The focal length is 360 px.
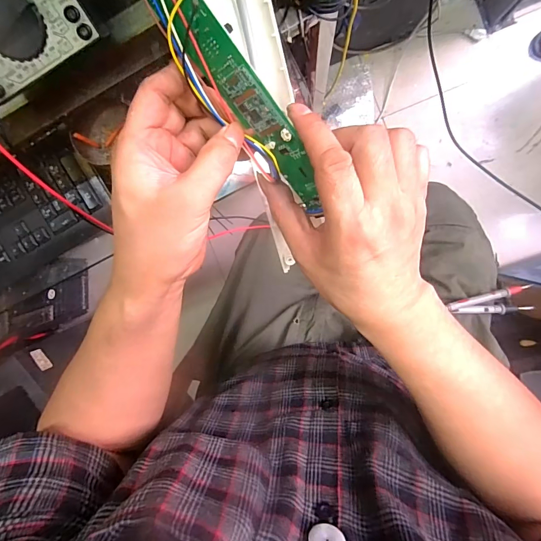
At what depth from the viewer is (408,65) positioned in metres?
1.041

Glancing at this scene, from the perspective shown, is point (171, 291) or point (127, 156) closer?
point (127, 156)

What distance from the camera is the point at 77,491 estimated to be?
0.261 meters

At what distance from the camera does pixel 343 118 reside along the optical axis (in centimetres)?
105.1

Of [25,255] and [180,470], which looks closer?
[180,470]

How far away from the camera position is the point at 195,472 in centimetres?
26.0

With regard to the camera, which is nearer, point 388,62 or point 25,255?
point 25,255

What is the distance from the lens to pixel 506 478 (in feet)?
0.976

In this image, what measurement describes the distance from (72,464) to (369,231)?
0.275 meters

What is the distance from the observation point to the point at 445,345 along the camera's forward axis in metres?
0.276

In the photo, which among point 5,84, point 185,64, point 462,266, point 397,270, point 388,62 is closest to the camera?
point 185,64

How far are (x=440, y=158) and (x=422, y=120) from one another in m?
0.131

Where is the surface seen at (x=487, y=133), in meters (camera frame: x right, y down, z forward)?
(0.656, -0.422, 1.093)

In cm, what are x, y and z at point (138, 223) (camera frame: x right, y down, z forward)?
(-8.1, -3.0, 21.6)

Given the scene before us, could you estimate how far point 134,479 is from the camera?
0.255 meters

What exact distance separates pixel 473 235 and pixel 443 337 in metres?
0.289

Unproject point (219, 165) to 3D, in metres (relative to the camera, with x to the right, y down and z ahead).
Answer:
(-0.031, -0.065, 0.214)

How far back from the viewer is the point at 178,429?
0.342m

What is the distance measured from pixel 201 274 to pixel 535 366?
0.831m

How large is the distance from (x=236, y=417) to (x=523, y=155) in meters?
1.208

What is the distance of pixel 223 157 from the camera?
0.214 meters

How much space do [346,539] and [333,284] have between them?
173 mm

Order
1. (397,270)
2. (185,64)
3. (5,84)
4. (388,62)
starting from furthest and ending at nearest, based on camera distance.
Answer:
1. (388,62)
2. (5,84)
3. (397,270)
4. (185,64)
